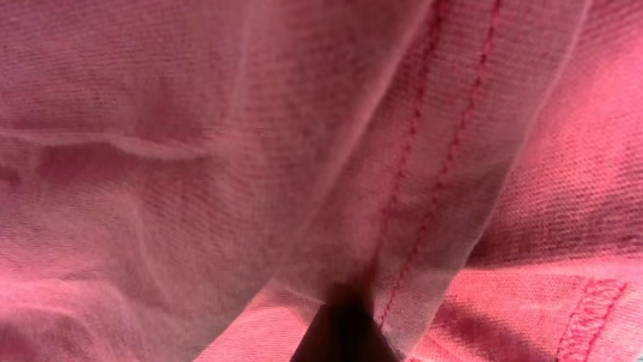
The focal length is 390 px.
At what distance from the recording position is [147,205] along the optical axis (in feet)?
0.268

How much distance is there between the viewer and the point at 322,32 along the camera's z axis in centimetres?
5.1

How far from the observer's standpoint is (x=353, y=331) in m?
0.074

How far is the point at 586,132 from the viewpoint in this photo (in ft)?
0.174

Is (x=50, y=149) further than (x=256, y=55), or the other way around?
(x=50, y=149)

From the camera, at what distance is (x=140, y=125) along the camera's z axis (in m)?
0.075

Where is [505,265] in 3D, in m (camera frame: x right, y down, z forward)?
(0.034, 0.015, 0.069)

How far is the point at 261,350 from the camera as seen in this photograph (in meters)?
0.116

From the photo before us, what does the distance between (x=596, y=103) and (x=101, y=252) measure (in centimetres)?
10.8

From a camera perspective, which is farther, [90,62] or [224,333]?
[224,333]

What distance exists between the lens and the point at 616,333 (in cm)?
7.4

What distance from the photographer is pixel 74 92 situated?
0.248 feet

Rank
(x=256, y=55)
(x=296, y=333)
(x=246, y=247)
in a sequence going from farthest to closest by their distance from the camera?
(x=296, y=333), (x=246, y=247), (x=256, y=55)

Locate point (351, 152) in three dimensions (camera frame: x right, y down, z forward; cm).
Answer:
(0.5, -0.5, 6.6)

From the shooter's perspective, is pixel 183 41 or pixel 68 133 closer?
pixel 183 41

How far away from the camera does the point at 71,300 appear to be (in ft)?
0.387

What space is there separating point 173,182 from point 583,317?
0.086 meters

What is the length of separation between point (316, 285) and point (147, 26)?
0.060 m

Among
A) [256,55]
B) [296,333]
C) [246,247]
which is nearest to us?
[256,55]

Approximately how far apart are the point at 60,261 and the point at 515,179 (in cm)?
11.2

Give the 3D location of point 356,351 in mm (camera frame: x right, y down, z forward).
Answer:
(6, 30, 67)

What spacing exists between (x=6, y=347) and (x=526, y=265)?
168 mm

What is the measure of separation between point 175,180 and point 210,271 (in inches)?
0.87
